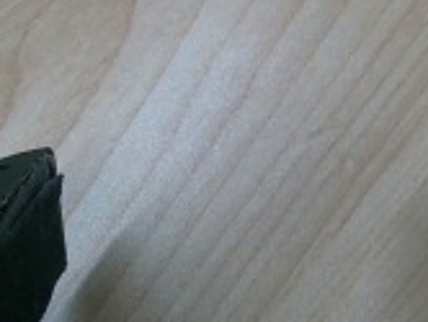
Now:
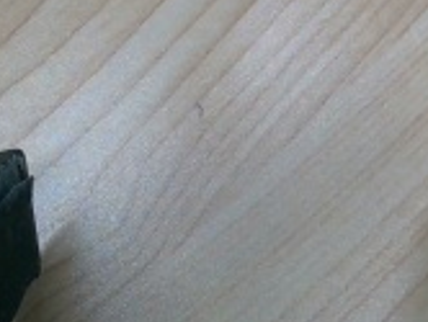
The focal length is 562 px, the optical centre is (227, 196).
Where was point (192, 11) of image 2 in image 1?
[109, 213]
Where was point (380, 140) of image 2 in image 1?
out of view
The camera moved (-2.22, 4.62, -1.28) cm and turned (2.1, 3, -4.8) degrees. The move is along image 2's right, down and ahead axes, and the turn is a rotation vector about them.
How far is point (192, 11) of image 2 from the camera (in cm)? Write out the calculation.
Match in image 1: (109, 213)
Lens distortion: small
Corrected for the turn = (109, 213) rotated by (-2.1, -3, 4.8) degrees = (76, 223)
Parallax in y = 223 - 11 = 212 px
Pixels from centre = 223 - 196 = 27 px
Depth = (focal length * move down - pixels from centre * move ahead) / parallax = (562 * 4.62 - 27 * (-1.28)) / 212 = (2596.44 - (-34.56)) / 212 = 2631 / 212 = 12.4 cm
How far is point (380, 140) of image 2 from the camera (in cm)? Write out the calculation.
Match in image 1: out of view, so can't triangulate
Estimated depth: about 11.1 cm
